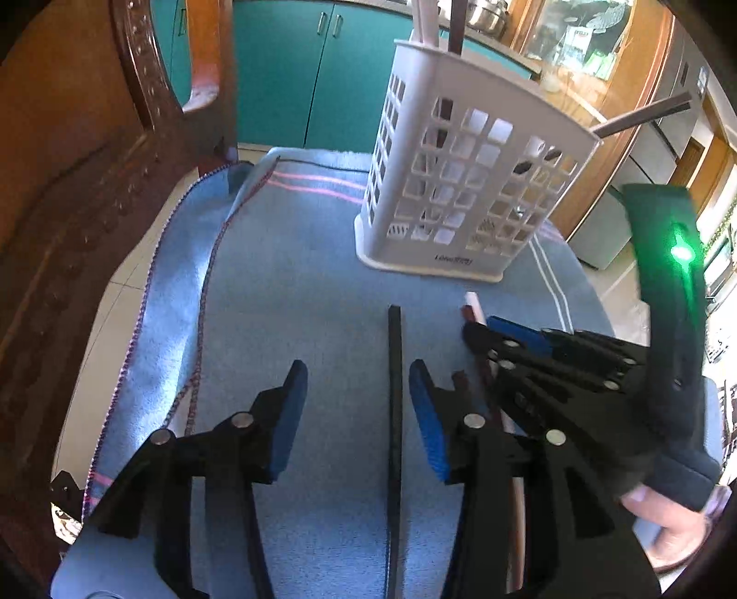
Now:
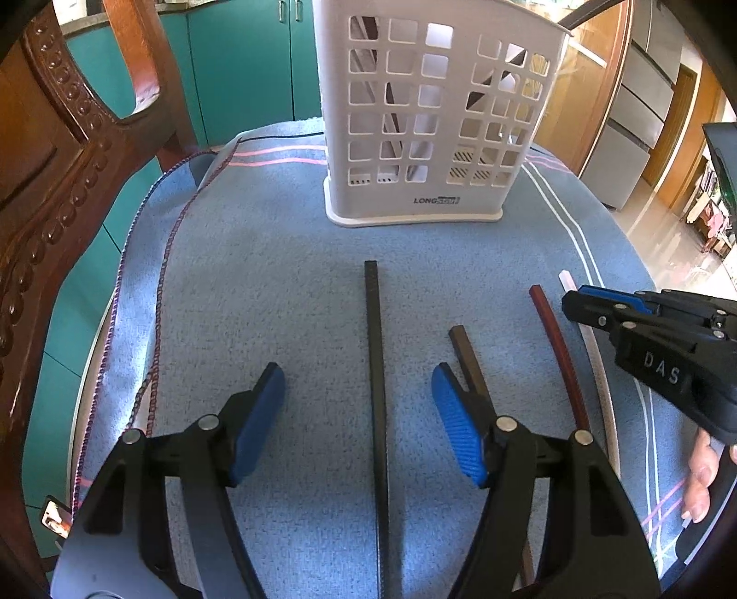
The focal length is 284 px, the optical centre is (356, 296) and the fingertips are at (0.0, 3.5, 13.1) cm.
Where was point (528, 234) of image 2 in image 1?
[521, 298]
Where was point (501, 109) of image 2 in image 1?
[528, 197]
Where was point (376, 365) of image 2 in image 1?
[395, 399]
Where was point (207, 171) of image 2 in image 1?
[244, 182]
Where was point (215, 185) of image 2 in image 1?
[256, 201]
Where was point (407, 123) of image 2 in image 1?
[451, 195]
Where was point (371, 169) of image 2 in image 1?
[408, 226]
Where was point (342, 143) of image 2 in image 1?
[393, 201]
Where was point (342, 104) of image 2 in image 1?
[405, 169]
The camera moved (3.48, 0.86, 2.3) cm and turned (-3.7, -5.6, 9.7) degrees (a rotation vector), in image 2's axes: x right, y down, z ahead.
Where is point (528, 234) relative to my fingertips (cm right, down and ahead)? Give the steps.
In image 1: (521, 298)
Lens distortion: large, but it has little effect on this depth
With the camera's turn undone = (521, 298) rotated by (3.7, 5.6, -9.7) degrees = (558, 247)
Disparity in x = 558 - 528 = 30 px
Pixels from centre = 558 - 356 = 202 px
Depth = (focal length * move right - pixels from centre * move ahead) / disparity = (284 * 3.48 - 202 * 2.3) / 30 = (988.32 - 464.6) / 30 = 523.72 / 30 = 17.5 cm
Right of the camera ~ 12.5 cm
Down from the camera ~ -4.5 cm
Offset = (right, down, depth) - fingertips = (12.5, -4.5, 17.5) - (0.0, 3.5, 13.1) = (12.5, -8.0, 4.4) cm
Between the fingers? no
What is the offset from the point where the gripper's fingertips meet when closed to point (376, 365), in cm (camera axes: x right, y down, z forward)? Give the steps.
In image 1: (395, 399)
Lens distortion: small
With the camera's turn undone = (395, 399) rotated by (3.7, 5.6, -9.7) degrees = (438, 370)
Disparity in x = 438 - 376 = 62 px
Pixels from centre = 438 - 356 = 82 px
Depth = (focal length * move right - pixels from centre * move ahead) / disparity = (284 * 3.48 - 82 * 2.3) / 62 = (988.32 - 188.6) / 62 = 799.72 / 62 = 12.9 cm
Right of the camera = (x - centre x) * depth / focal length = (376 - 356) * 12.9 / 284 = 0.9 cm
Down from the camera = (y - centre y) * depth / focal length = (365 - 296) * 12.9 / 284 = 3.1 cm
Offset = (right, down, depth) - fingertips = (0.9, 3.1, 12.9) - (0.0, 3.5, 13.1) = (0.9, -0.4, -0.2) cm
Between the fingers? yes
